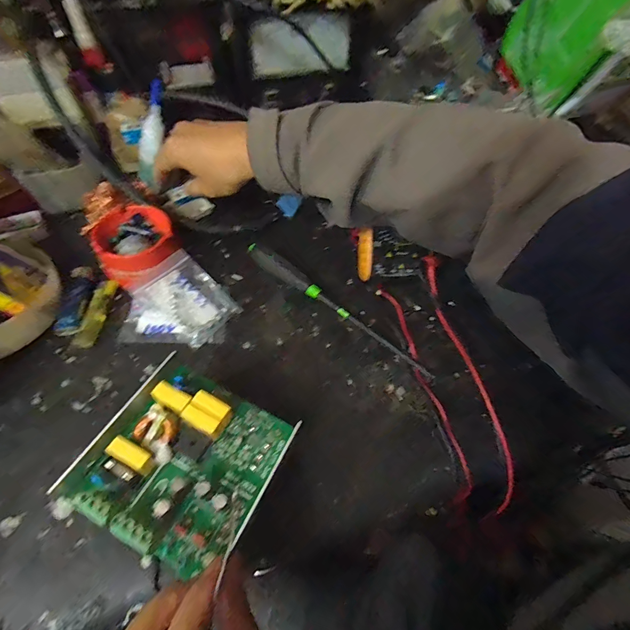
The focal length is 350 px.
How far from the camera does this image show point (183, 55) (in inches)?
20.89

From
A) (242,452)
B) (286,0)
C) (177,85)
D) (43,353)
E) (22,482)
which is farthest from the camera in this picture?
(177,85)

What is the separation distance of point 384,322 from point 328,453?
0.143 meters

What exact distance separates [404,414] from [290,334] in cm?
13.7

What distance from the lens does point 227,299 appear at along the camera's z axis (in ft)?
1.231

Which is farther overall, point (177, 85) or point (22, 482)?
point (177, 85)

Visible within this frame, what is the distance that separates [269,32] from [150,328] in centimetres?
38.0

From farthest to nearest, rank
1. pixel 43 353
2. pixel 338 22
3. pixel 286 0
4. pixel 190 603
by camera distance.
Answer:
pixel 338 22, pixel 286 0, pixel 43 353, pixel 190 603

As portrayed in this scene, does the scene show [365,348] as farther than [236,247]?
No

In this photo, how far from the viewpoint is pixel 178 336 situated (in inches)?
14.04

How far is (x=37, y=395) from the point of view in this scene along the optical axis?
12.59 inches

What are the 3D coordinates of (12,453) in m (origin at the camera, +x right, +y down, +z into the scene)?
(-0.249, 0.114, 0.290)

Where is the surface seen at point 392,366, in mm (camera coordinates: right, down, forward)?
(78, 52, 353)

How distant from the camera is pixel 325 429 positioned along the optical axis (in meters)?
0.324

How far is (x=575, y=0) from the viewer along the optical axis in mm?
355

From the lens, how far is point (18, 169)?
393 mm

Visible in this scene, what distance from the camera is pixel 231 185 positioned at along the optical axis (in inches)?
13.72

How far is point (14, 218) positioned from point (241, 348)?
0.319 m

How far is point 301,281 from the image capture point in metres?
0.393

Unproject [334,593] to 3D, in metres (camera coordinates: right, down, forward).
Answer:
(0.021, 0.294, 0.373)

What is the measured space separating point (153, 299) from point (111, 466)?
0.577 ft

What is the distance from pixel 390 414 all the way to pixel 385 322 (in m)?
0.096
